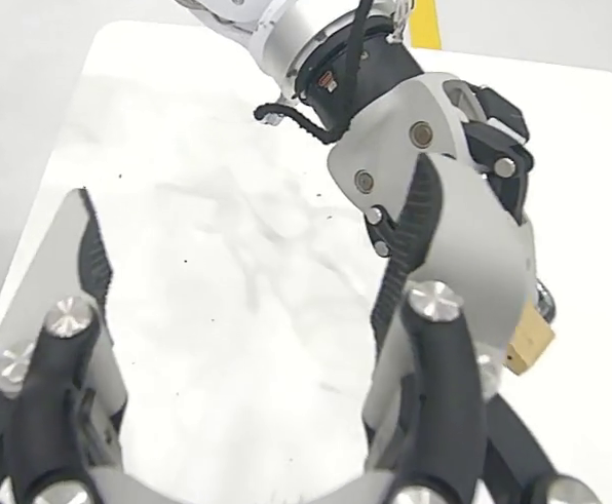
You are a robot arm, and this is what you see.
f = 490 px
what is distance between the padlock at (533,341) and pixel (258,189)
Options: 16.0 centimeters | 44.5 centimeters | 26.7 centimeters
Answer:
26.7 centimeters
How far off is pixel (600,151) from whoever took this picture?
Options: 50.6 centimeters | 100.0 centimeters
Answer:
50.6 centimeters
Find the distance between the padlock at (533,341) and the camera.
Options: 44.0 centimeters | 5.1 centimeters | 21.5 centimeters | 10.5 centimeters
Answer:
21.5 centimeters
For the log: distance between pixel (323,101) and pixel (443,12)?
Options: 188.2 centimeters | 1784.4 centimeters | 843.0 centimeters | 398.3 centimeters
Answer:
188.2 centimeters
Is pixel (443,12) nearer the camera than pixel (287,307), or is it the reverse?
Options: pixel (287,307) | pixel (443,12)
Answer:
pixel (287,307)
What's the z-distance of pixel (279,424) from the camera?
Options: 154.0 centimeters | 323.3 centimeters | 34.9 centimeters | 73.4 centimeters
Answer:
34.9 centimeters
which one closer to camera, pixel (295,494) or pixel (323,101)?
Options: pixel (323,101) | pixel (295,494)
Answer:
pixel (323,101)
